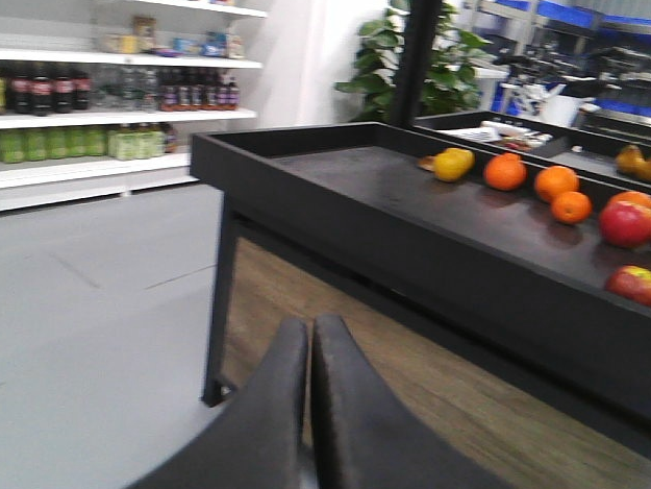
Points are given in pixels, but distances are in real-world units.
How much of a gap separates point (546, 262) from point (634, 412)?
279 mm

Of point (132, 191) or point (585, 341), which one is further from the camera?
point (132, 191)

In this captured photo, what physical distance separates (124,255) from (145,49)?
1.347 m

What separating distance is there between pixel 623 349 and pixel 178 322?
56.29 inches

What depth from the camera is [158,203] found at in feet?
9.100

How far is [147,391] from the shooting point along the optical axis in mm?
1460

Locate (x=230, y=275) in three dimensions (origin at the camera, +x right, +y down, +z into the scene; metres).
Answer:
(-0.236, 0.078, 1.279)

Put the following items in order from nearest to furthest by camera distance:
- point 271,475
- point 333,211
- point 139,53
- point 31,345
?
1. point 271,475
2. point 333,211
3. point 31,345
4. point 139,53

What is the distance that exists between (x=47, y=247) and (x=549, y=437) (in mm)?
2029

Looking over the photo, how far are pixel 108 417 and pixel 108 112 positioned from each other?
1.930 metres

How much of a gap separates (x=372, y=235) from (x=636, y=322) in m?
0.395

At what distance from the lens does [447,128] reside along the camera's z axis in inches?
79.84

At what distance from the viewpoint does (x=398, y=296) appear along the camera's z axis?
3.188 ft

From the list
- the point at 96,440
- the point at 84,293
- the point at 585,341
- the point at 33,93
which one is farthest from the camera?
the point at 33,93

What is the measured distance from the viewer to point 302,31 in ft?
10.138

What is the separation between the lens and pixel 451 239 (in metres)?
0.787

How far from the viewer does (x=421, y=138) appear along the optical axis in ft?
5.164

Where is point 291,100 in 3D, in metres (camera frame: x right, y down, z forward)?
(-0.222, -0.923, 3.270)

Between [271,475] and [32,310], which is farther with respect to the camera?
[32,310]

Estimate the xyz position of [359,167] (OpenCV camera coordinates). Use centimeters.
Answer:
(9.2, -20.7, 137.7)

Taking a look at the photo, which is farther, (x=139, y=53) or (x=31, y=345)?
(x=139, y=53)

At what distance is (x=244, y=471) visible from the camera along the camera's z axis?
0.070 meters

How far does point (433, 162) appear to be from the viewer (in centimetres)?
138.2
